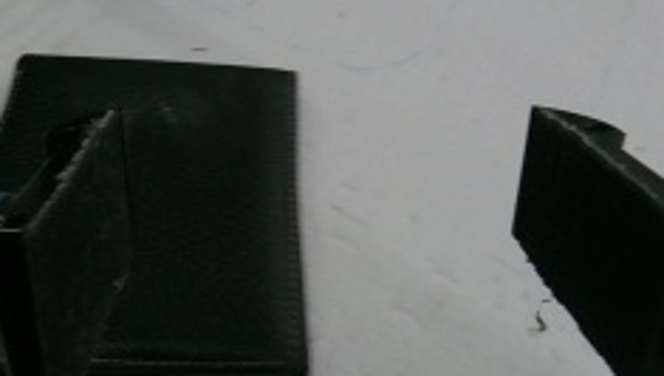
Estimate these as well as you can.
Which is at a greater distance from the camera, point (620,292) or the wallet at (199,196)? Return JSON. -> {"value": "wallet at (199,196)"}
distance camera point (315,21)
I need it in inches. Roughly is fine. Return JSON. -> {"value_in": 10}
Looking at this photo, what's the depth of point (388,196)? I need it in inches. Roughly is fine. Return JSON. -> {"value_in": 8}
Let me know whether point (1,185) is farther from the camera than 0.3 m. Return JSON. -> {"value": false}
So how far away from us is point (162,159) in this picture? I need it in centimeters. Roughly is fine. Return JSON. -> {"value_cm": 19}
